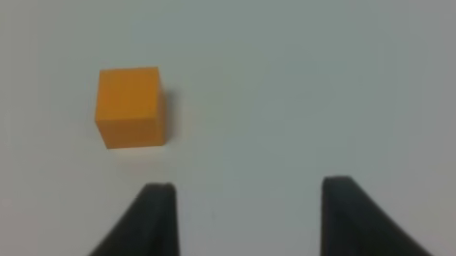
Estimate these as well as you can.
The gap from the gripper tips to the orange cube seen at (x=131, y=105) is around 10.3in.
